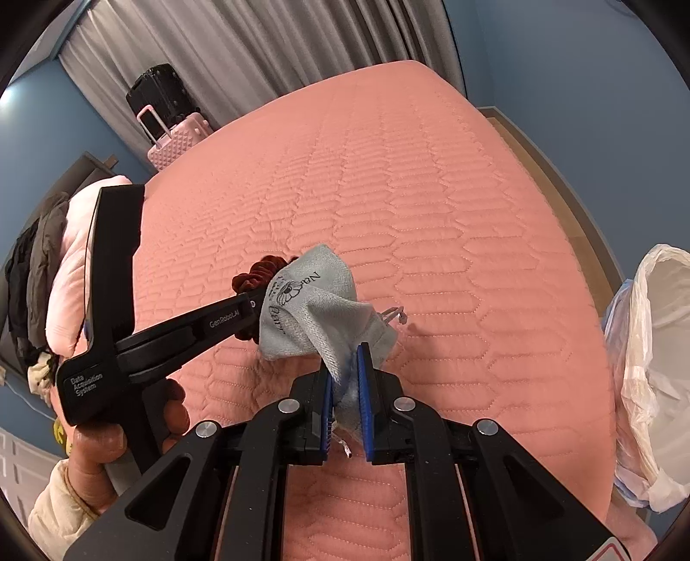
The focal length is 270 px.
Order the spot at (214, 118) and the spot at (440, 443) by distance to the camera: which is closest?
Answer:
The spot at (440, 443).
What's the camera depth reading for the spot at (191, 93)?
Answer:
46.9 inches.
Is the spot at (309, 164) further away from the camera than the spot at (465, 352)? True or false?
Answer:
True.
Camera distance of the spot at (369, 176)?
Answer:
12.2 inches.
